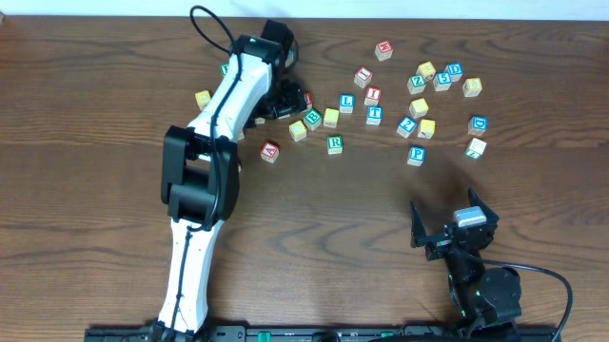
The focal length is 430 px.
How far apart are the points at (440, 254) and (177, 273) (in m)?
0.422
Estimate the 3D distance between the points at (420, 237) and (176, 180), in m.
0.393
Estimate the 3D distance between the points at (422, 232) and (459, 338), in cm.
18.0
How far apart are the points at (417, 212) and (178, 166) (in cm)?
40.6
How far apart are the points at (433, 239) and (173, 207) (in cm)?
40.6
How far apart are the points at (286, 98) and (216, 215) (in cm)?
35.2
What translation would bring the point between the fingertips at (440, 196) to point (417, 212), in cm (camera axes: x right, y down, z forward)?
-4.7, 2.6, -2.4
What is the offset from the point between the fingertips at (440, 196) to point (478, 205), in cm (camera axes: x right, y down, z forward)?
5.3, 1.4, -3.6
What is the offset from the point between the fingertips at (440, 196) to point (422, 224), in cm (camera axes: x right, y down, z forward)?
-4.4, 4.5, -4.5
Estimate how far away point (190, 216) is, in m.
0.621
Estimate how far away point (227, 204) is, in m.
0.600
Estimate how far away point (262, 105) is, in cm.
83.2
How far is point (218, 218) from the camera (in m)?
0.589
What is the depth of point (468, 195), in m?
0.762
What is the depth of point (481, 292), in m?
0.596
